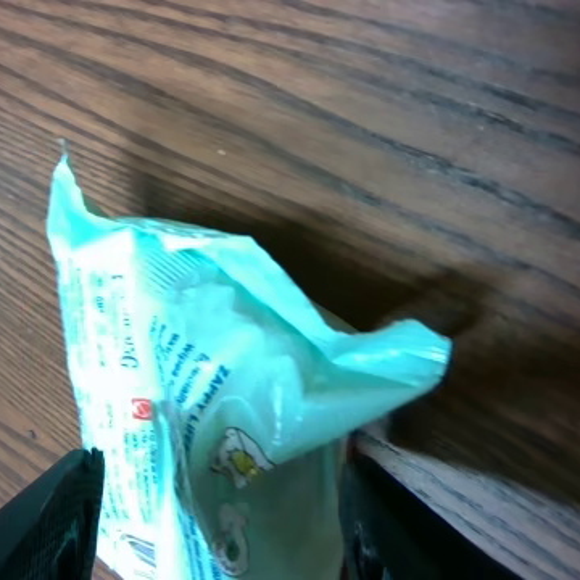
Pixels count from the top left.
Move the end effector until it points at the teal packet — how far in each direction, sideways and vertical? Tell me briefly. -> Slide 0.1 cm to the right and 2.3 cm up.
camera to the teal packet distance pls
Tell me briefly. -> Estimated at 8.3 cm.
